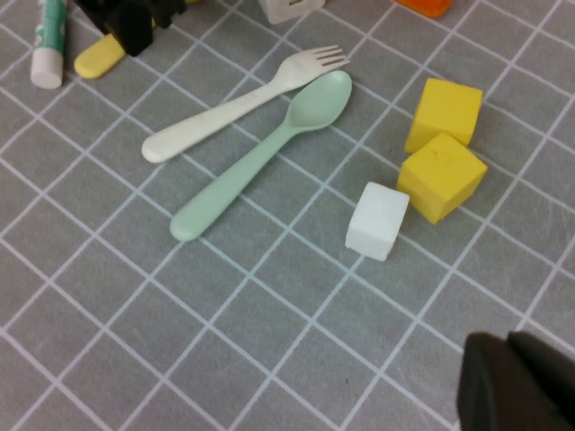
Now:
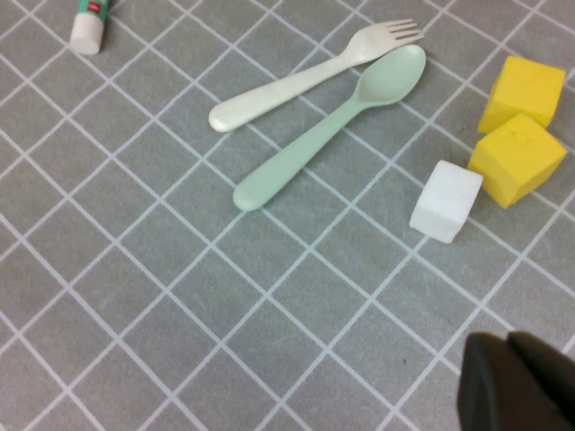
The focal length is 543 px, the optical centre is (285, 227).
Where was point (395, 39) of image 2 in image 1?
[322, 65]
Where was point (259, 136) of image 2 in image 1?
[194, 165]
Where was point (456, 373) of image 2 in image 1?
[397, 388]
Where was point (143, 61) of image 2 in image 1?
[72, 95]
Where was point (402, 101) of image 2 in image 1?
[332, 125]
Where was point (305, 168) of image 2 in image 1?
[242, 195]
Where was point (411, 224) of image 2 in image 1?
[347, 245]
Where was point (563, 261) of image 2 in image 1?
[492, 272]
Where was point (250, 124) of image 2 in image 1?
[184, 153]
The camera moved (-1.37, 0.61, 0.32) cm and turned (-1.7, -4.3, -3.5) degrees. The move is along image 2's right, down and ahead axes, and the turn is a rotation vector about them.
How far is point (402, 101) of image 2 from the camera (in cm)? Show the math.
In image 1: (332, 125)
Lens distortion: small
Corrected for the turn = (332, 125) rotated by (1.7, 4.3, 3.5) degrees = (381, 112)
Shift in x = 381 - 402 = -21 px
Pixels from centre = 381 - 285 = 96 px
Depth = (focal length · move right - pixels from centre · move ahead) / shift = (543 · (-1.37) - 96 · 0.32) / (-21) = (-743.91 - 30.72) / (-21) = -774.63 / (-21) = 36.9 cm
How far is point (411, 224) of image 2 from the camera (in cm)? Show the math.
In image 1: (347, 245)
Lens distortion: small
Corrected for the turn = (347, 245) rotated by (1.7, 4.3, 3.5) degrees = (388, 234)
Shift in x = 388 - 411 = -23 px
Pixels from centre = 388 - 285 = 103 px
Depth = (focal length · move right - pixels from centre · move ahead) / shift = (543 · (-1.37) - 103 · 0.32) / (-23) = (-743.91 - 32.96) / (-23) = -776.87 / (-23) = 33.8 cm
